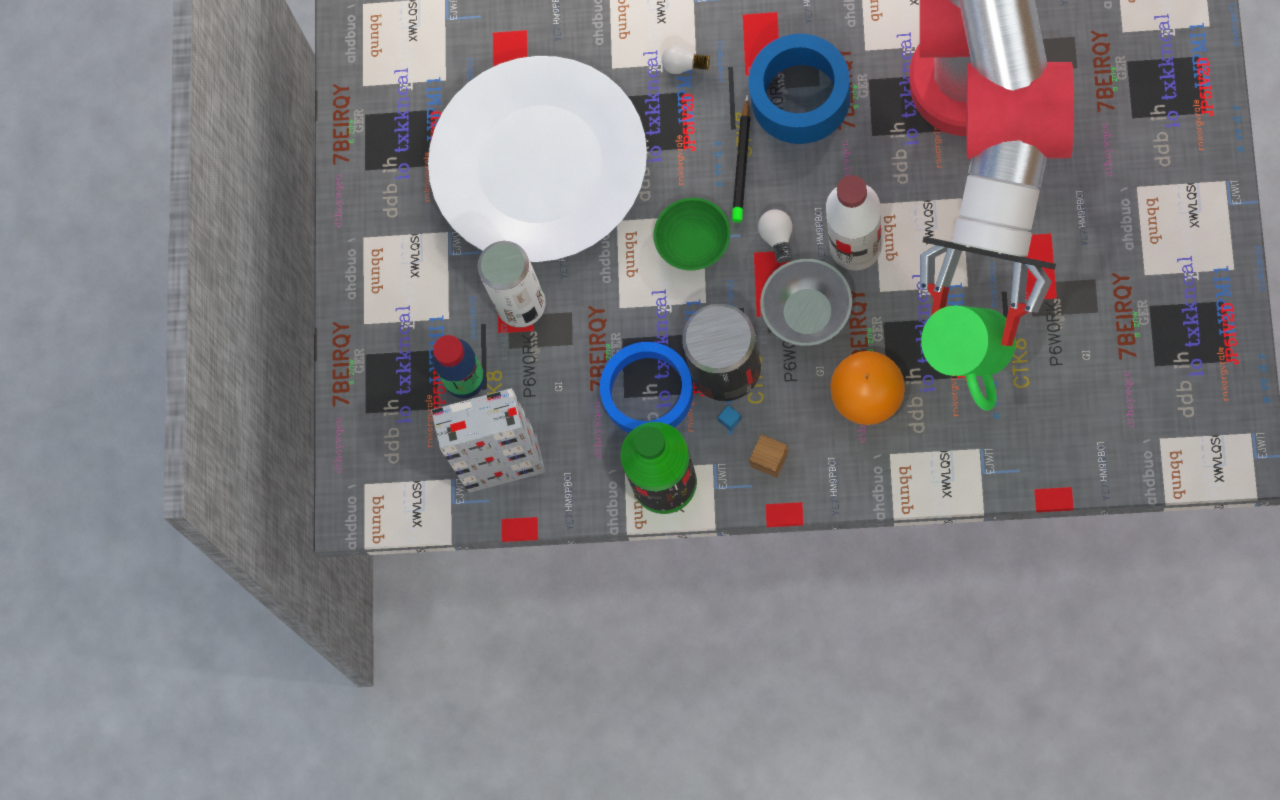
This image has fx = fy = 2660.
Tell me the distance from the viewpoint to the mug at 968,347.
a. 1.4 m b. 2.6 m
b.
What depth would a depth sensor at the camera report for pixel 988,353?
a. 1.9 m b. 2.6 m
b.
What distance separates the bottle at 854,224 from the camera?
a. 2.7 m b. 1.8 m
a.
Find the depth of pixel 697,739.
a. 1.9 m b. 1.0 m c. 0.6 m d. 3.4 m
d.
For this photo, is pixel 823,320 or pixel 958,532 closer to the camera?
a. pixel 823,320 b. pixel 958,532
a.
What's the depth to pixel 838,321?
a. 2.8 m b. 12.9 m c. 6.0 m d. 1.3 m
a.
